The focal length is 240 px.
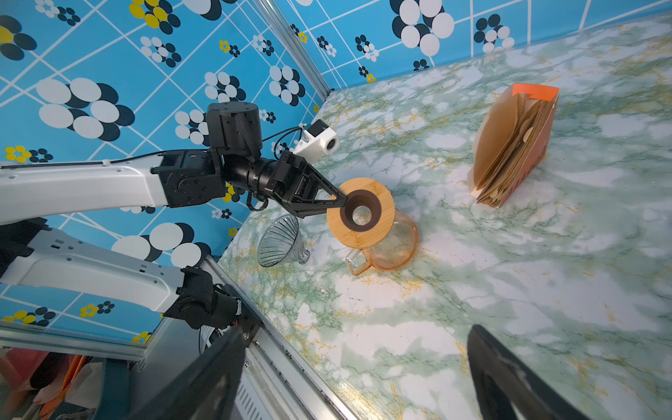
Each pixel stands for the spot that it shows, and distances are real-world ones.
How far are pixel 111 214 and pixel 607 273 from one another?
96.2 centimetres

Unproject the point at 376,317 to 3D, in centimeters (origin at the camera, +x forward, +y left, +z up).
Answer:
(36.9, -3.4, -16.7)

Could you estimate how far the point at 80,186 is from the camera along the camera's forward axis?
29.1 cm

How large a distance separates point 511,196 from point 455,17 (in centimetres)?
45.4

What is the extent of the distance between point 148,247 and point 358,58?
83.6 centimetres

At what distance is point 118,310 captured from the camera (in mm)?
646

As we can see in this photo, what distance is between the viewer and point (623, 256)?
10.14 inches

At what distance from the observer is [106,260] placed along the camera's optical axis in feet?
1.214

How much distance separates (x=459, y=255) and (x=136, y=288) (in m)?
0.520

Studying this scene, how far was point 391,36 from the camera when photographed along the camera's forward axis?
2.212 feet

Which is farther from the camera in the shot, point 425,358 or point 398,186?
point 398,186

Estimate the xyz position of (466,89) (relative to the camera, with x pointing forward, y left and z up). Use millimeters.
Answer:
(526, -249, 241)

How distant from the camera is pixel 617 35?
0.399 meters

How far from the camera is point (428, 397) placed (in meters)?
0.285

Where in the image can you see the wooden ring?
(363, 240)

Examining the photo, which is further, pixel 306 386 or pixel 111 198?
pixel 306 386

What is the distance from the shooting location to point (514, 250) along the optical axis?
1.040ft

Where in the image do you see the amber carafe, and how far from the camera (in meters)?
(396, 247), 0.415 meters

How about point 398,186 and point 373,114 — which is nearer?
point 398,186
